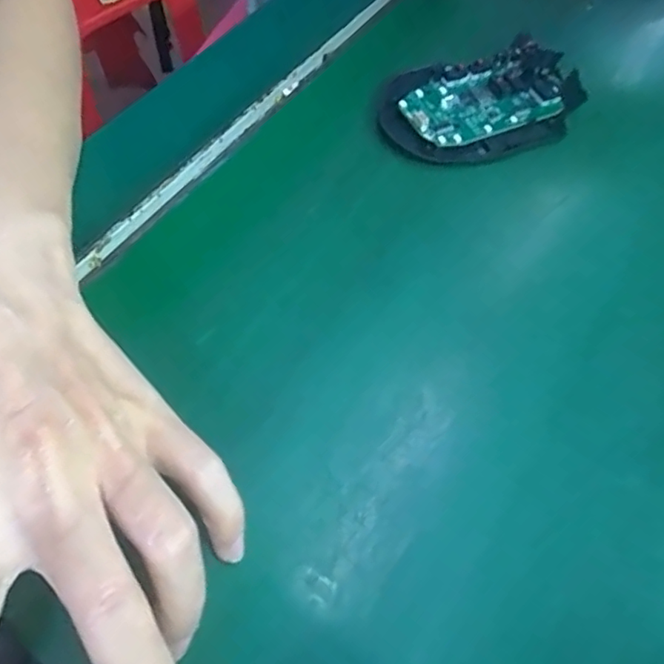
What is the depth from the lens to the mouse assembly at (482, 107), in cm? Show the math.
Edge pixels: (385, 138), (578, 72)
Physical size across the view ≈ 10.9 cm
Size in the image = √((578 - 385)² + (138 - 72)²) = 204 px
Focal length ≈ 550 px
Distance from the camera = focal length · physical size / size in the image = 550 · 10.9 / 204 = 29.4 cm
